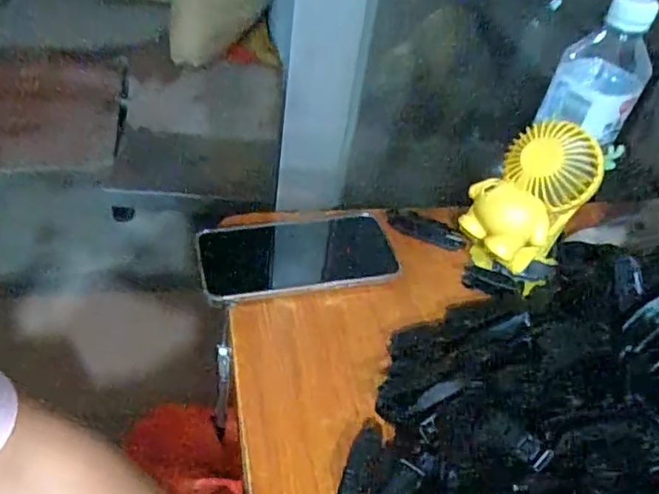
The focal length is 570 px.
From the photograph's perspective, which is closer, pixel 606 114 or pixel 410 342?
pixel 410 342

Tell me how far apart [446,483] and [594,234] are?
1.001 ft

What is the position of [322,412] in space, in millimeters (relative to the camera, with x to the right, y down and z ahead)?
(-5, 116, 398)

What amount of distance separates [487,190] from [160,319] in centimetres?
107.5

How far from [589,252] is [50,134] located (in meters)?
1.622

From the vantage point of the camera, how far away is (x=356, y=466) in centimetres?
35.0

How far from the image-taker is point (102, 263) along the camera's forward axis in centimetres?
138.6

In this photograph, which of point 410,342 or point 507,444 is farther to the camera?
point 410,342

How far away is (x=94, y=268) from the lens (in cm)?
138.8

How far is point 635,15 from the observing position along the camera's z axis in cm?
45.0

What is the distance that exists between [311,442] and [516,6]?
440 mm

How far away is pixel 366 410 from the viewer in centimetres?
40.1

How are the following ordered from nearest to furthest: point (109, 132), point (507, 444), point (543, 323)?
point (507, 444), point (543, 323), point (109, 132)

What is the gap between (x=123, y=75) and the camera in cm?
204.0

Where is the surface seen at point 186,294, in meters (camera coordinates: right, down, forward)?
(-0.345, 0.116, 1.347)

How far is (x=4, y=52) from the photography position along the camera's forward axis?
5.710 feet

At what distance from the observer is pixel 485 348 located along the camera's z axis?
40.7 cm

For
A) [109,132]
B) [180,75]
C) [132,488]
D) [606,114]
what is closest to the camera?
[132,488]

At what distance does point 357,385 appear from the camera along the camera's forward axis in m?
0.415

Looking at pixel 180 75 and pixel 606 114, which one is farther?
pixel 180 75

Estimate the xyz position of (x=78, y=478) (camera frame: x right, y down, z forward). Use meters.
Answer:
(-0.128, 0.118, 0.279)

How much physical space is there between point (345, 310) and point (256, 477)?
0.505 ft

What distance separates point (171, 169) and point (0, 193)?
48.1 cm
